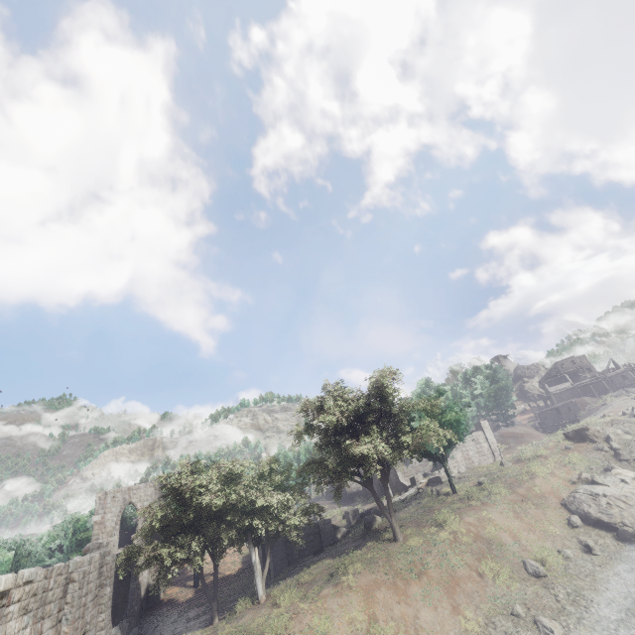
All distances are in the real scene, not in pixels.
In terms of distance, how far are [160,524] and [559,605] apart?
24.9 meters

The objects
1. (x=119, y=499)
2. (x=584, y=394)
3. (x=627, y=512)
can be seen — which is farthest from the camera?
(x=584, y=394)

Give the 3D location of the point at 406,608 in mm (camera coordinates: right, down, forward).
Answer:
(4602, 15091, 16453)

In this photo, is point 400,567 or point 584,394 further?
point 584,394

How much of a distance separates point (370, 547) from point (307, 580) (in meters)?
5.00

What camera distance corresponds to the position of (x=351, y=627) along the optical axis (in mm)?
15578

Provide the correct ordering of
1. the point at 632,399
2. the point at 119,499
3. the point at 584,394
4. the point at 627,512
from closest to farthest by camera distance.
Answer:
the point at 627,512 < the point at 119,499 < the point at 632,399 < the point at 584,394

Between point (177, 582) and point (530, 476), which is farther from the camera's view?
point (177, 582)

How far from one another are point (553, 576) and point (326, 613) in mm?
13161

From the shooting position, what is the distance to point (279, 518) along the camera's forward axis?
22.2 metres

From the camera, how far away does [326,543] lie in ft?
96.1

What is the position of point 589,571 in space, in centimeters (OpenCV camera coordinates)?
(1588, 1478, 1852)

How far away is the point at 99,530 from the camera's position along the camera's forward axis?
30.6 metres

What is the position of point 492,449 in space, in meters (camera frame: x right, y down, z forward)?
(22.44, 16.97, 40.69)

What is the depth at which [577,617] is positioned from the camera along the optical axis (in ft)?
50.5

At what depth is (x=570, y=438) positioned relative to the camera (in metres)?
32.6

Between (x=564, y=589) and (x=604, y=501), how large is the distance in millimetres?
9528

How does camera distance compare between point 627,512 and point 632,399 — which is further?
point 632,399

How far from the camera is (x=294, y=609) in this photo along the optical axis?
17266 mm

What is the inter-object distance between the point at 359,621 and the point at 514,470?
22502mm

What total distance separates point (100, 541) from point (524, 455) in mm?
42591

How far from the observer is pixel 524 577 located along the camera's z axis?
18172mm

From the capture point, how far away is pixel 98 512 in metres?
31.3
